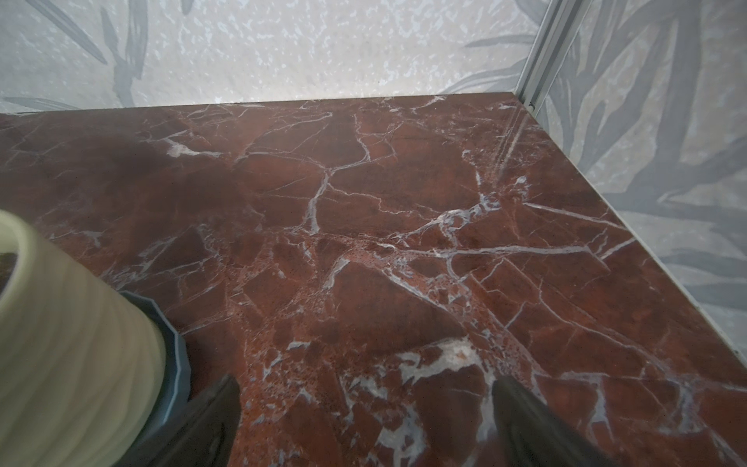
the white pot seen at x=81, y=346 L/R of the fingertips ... Left.
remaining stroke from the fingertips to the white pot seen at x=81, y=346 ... 1 centimeter.
